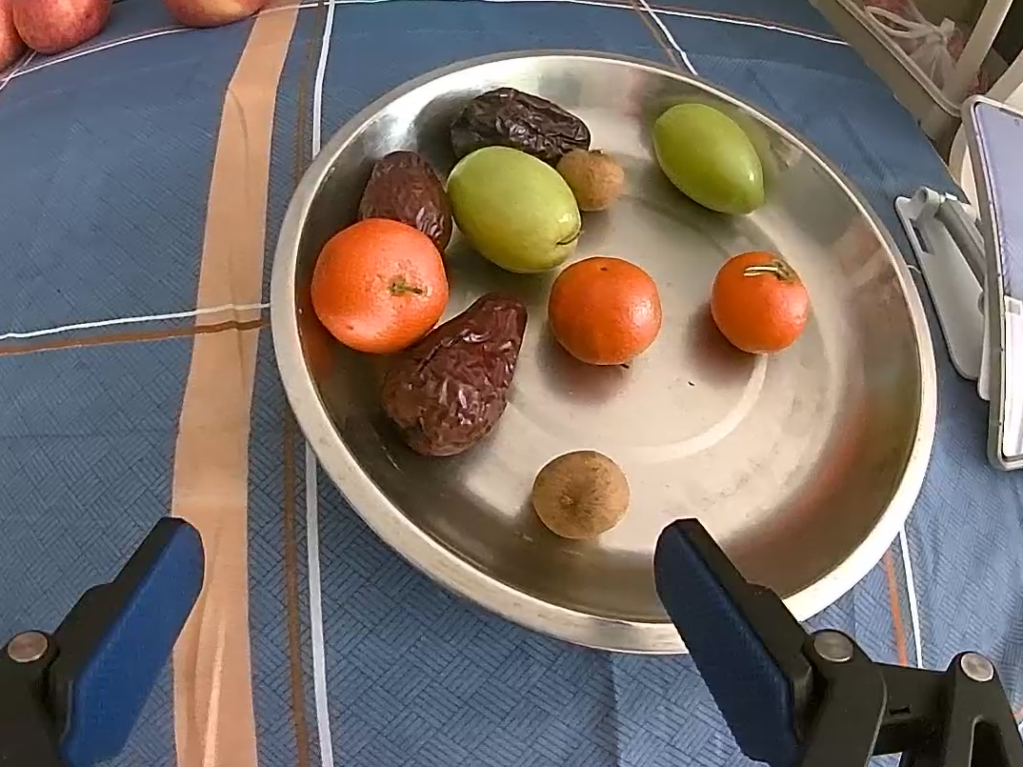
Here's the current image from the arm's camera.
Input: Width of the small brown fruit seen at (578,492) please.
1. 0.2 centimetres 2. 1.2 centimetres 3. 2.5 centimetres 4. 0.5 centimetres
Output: 3.
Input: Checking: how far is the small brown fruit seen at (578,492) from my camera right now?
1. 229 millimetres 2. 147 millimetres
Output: 2.
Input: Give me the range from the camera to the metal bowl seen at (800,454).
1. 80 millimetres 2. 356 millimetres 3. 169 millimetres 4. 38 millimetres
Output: 3.
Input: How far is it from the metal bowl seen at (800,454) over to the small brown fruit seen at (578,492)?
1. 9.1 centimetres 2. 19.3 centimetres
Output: 1.
